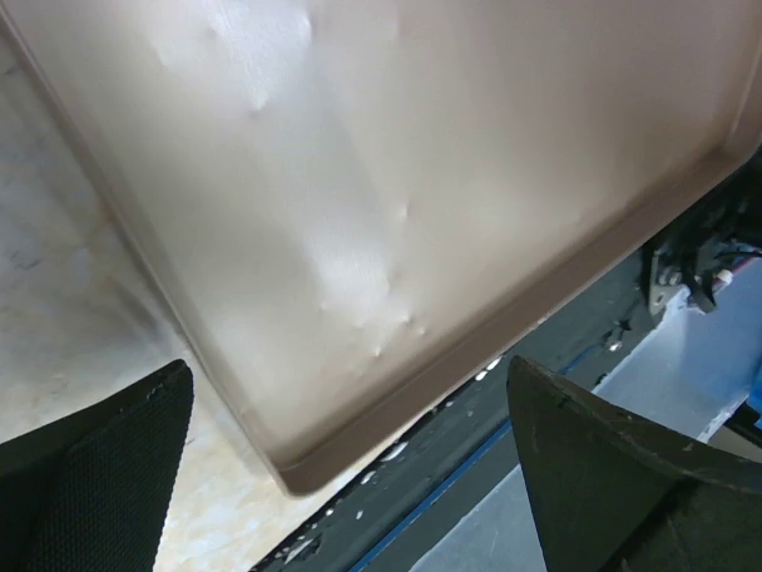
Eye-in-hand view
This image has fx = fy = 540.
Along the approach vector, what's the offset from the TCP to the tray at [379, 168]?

0.058 m

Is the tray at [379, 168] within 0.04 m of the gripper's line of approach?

Yep

